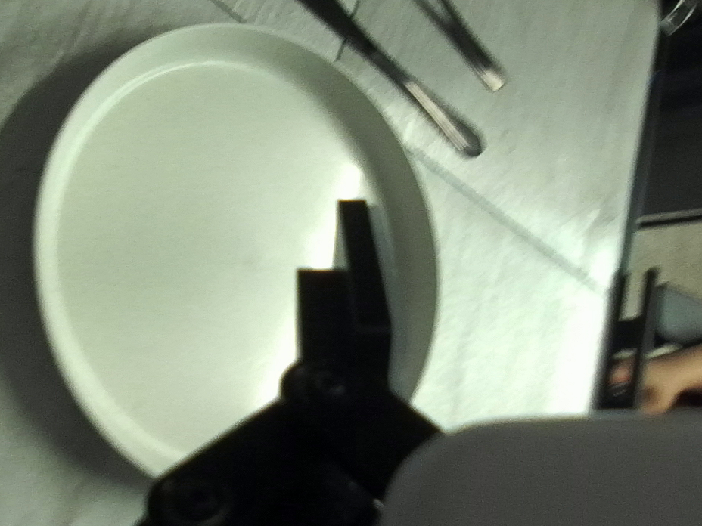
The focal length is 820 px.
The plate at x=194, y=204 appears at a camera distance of 17.1 inches.
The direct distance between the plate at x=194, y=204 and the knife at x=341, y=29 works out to 6.6 inches.
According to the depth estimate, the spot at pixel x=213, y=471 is 3.9 inches from the camera.
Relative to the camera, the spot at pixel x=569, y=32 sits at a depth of 28.1 inches.
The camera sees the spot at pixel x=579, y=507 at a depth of 2.9 inches.
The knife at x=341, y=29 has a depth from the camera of 20.5 inches.
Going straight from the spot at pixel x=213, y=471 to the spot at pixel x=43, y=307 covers 11.7 inches.
